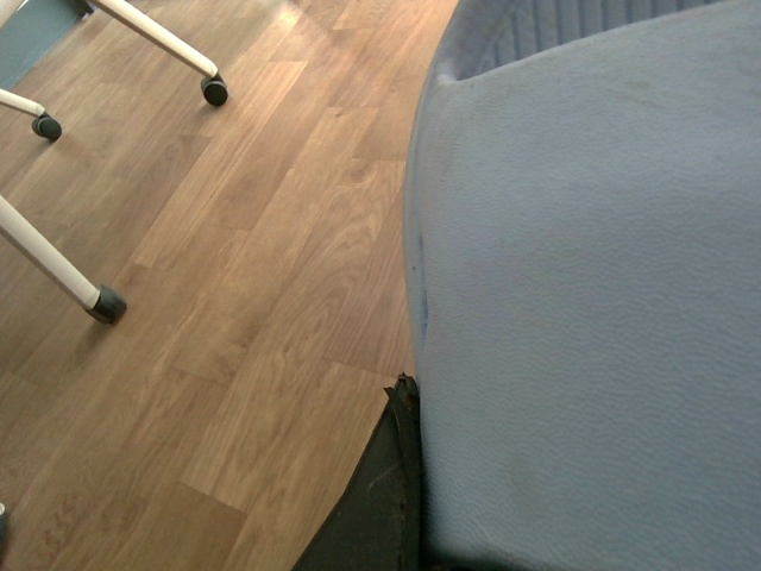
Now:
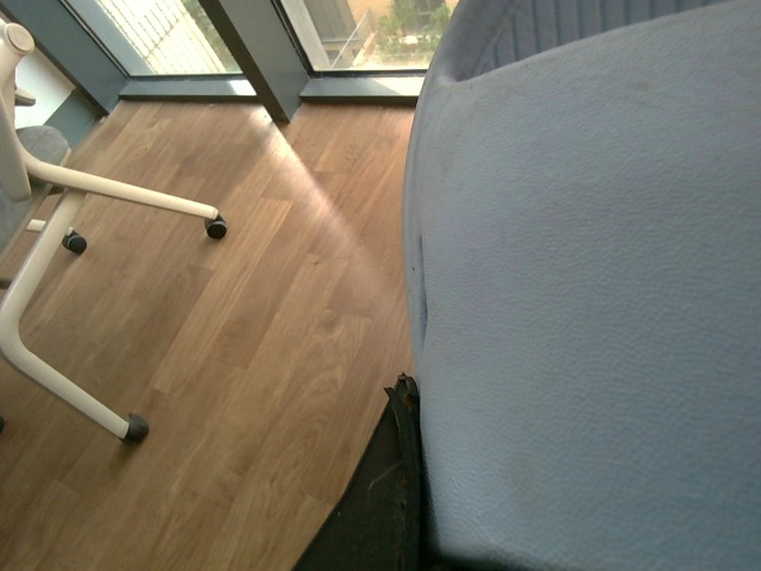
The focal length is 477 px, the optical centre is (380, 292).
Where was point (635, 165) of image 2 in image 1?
moved
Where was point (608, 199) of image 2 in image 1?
moved
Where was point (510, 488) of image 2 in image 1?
on the gripper
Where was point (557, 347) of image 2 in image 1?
moved
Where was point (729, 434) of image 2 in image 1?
on the gripper
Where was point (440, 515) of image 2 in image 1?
on the gripper
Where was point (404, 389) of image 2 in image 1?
on the gripper
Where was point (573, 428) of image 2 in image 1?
moved
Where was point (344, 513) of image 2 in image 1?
on the gripper
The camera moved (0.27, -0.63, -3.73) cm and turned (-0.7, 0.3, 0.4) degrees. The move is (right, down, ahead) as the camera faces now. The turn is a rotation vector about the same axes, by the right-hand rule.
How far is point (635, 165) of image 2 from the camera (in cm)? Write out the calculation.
In image 1: it moved, so can't triangulate
Estimated depth ≈ 6.2 cm
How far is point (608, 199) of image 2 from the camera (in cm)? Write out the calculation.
In image 1: it moved, so can't triangulate
Estimated depth ≈ 6.3 cm
